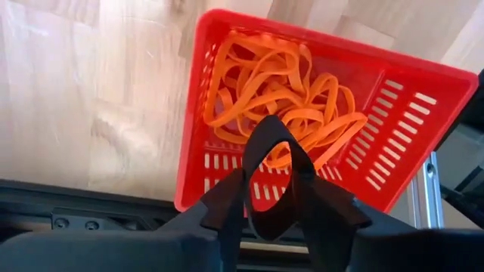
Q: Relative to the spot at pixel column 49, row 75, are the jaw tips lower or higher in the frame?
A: lower
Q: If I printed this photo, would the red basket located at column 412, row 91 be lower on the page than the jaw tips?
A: no
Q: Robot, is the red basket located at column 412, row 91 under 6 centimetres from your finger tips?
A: no
